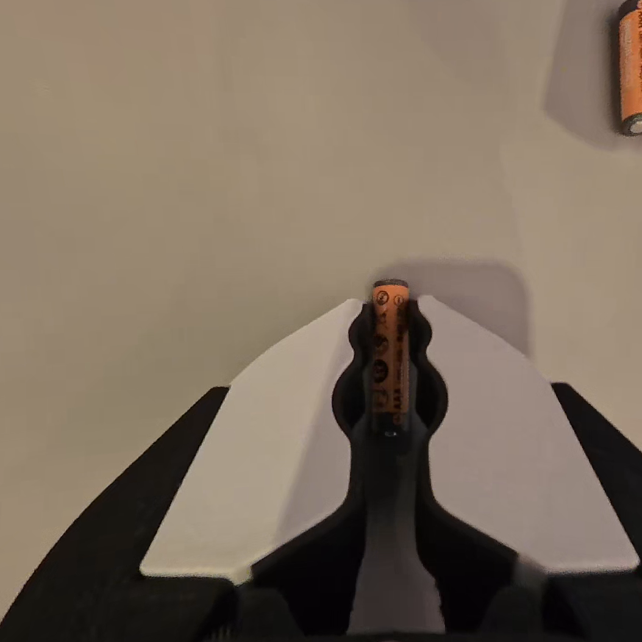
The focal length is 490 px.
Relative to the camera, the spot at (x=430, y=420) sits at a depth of 4.0in.
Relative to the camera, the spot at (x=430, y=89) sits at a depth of 6.2in.
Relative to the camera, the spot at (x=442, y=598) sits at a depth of 5.0in.
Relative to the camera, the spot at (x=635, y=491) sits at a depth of 2.6in.
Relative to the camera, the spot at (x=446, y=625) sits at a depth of 5.0in.
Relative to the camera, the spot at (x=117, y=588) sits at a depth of 2.6in.
